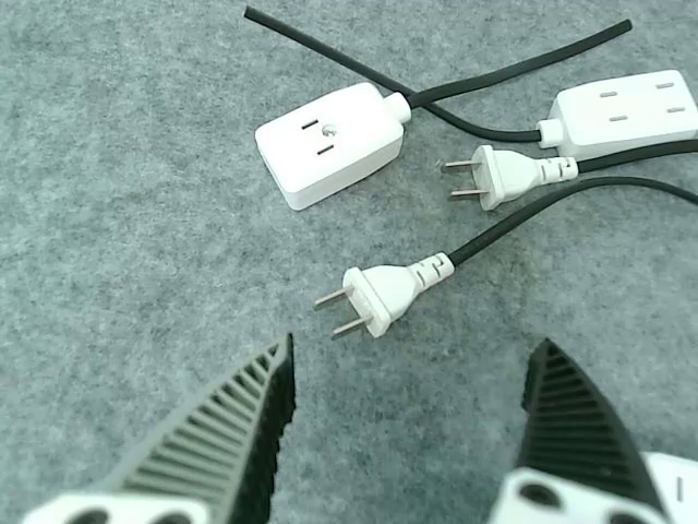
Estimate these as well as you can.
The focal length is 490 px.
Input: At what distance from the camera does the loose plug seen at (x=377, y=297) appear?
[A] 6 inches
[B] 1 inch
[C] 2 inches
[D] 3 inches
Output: A
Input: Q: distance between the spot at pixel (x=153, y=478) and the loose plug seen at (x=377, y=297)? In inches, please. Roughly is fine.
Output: 3 inches
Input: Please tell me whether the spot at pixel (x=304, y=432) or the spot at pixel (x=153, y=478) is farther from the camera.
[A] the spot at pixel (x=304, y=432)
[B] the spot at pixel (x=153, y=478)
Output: A
